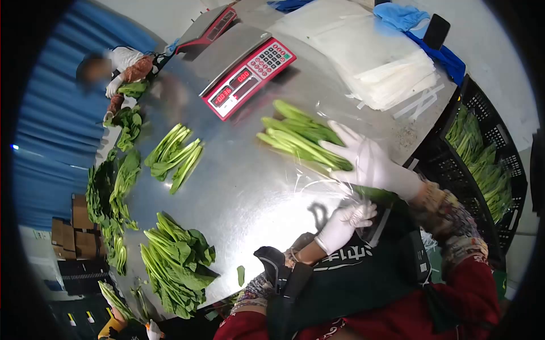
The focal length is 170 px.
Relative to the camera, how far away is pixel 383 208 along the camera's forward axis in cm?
32.9

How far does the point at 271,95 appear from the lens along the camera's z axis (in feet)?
1.511

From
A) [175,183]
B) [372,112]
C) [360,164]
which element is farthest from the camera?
[175,183]

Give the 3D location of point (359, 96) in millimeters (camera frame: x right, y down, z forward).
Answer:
(210, -196, 380)

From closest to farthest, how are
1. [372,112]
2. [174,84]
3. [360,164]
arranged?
[360,164] < [372,112] < [174,84]

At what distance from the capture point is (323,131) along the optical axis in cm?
33.3

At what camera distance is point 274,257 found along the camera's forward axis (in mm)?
216

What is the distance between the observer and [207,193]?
50.5cm

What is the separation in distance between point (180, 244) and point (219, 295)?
0.205 m

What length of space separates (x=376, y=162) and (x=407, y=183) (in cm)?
6.8

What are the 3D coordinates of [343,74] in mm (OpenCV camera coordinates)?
(179, -267, 396)

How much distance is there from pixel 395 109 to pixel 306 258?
1.340ft

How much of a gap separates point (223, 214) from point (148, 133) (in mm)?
768

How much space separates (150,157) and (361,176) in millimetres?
732

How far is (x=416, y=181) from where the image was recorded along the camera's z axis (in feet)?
0.761

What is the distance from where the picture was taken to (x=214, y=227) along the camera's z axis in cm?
47.8

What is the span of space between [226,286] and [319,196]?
39.0 cm

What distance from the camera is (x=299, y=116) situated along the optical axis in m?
0.376

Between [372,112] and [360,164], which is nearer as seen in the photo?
[360,164]

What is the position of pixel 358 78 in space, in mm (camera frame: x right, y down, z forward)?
(211, -250, 374)

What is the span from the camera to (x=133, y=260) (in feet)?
2.255

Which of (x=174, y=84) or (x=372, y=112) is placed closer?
(x=372, y=112)
